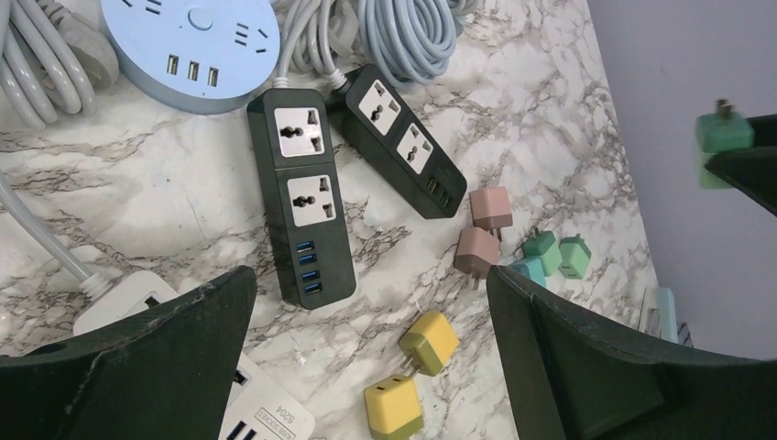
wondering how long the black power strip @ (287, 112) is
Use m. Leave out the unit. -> 0.158
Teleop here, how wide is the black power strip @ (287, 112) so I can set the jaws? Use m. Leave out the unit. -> 0.055
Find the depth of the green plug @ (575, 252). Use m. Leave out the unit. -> 0.530
